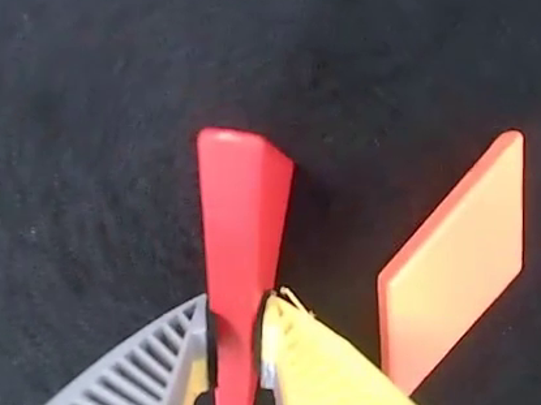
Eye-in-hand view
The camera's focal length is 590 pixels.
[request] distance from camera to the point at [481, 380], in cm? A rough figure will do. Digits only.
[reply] 15
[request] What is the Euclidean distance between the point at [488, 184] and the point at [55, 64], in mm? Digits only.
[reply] 99
